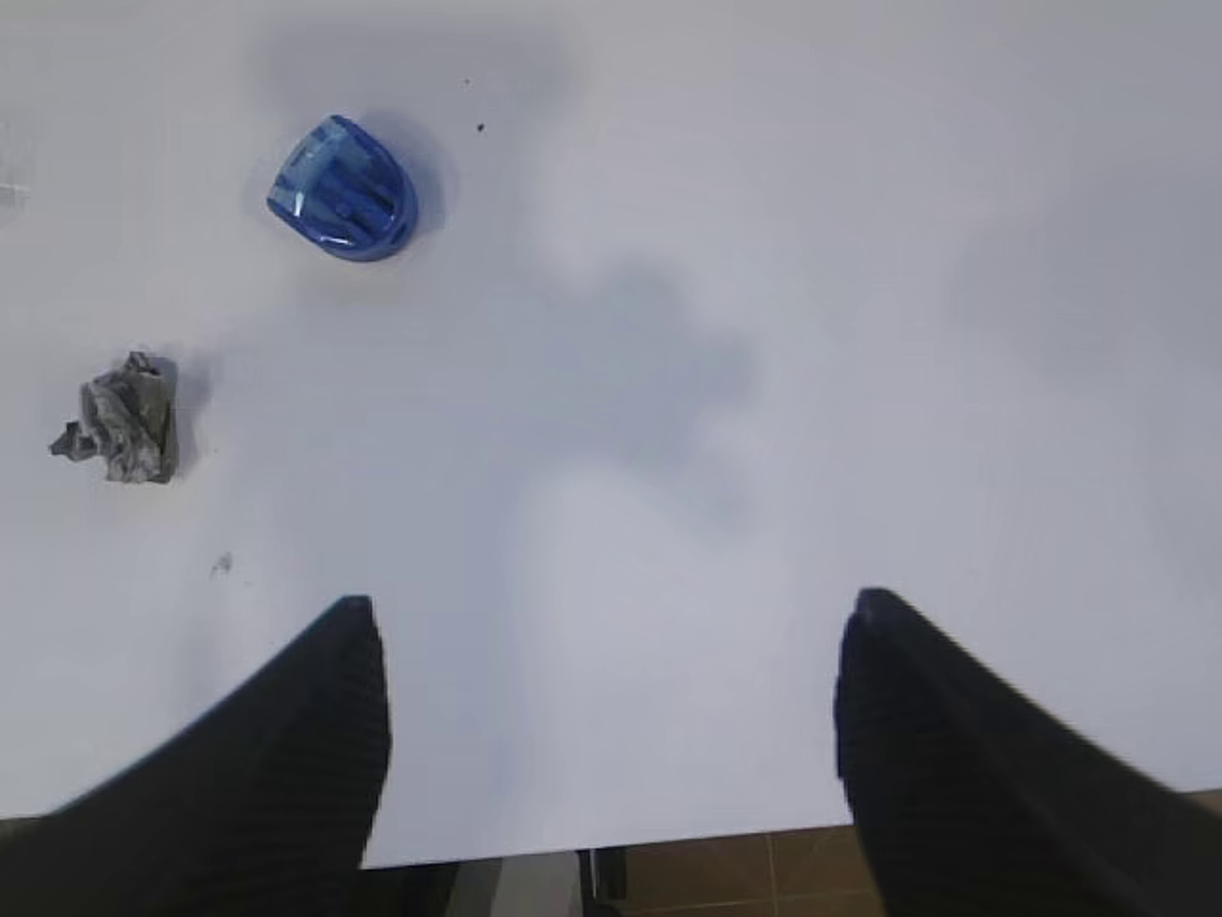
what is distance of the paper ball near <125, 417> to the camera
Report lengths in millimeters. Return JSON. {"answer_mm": 275}
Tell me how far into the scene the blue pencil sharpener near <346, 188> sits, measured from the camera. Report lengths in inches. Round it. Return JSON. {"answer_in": 11}
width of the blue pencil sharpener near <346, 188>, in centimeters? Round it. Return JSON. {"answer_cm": 4}
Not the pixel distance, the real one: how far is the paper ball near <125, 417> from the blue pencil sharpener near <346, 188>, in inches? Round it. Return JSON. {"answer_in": 4}
